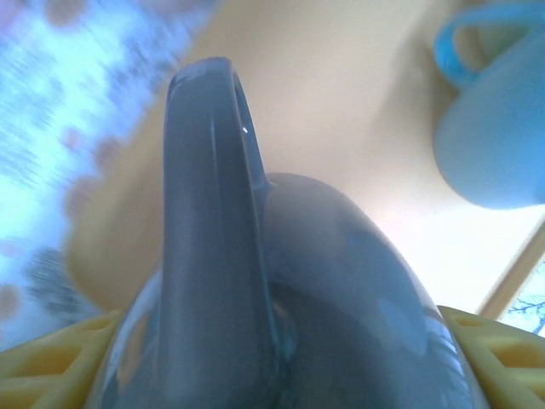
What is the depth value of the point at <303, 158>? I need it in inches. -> Approximately 9.1 in.
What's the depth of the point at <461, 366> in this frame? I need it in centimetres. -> It's about 6.1 cm away.
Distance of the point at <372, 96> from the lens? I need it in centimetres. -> I'd say 22.7 cm.
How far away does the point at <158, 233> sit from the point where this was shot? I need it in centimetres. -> The camera is 24.5 cm from the point at <158, 233>.
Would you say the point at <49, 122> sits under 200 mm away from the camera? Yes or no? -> no
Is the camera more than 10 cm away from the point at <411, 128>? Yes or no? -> yes
